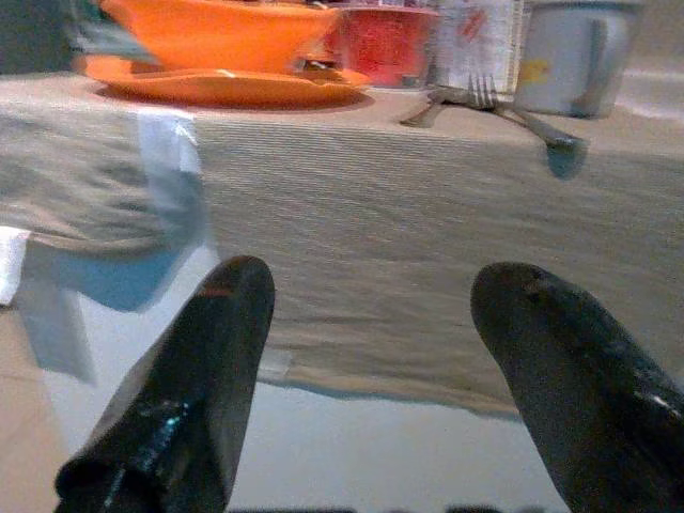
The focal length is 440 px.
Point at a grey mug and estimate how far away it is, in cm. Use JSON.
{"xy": [576, 56], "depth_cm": 32.7}
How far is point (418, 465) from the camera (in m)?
0.36
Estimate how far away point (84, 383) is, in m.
0.39
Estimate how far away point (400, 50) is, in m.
0.49
